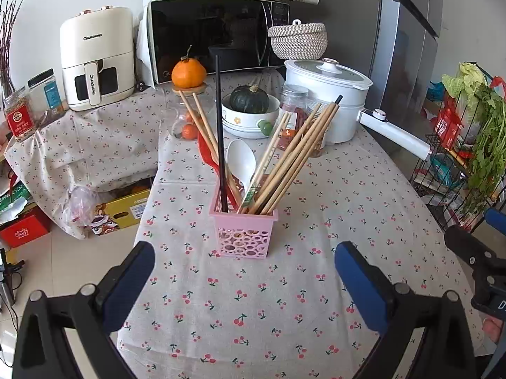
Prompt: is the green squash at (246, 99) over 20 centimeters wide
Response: No.

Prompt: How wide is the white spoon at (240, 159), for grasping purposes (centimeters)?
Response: Around 3.6 centimeters.

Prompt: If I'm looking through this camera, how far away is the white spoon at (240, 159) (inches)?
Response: Around 10.5 inches.

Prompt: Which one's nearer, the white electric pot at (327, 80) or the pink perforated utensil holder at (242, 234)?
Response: The pink perforated utensil holder.

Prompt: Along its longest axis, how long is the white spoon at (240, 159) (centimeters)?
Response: Around 5.1 centimeters.

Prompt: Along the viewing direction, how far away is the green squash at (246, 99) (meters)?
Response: Around 0.481 meters.

